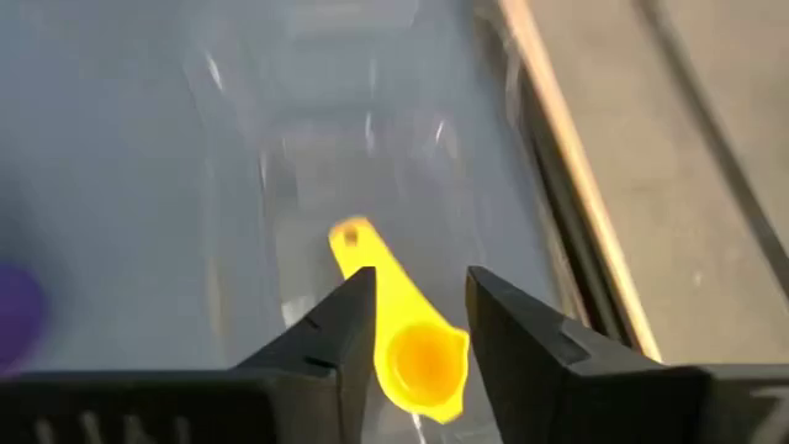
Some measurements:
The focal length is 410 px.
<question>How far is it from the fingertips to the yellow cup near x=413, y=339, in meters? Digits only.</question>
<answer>0.144</answer>
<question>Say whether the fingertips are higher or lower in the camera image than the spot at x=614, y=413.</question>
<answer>higher</answer>
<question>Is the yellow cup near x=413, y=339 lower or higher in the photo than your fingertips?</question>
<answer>lower</answer>
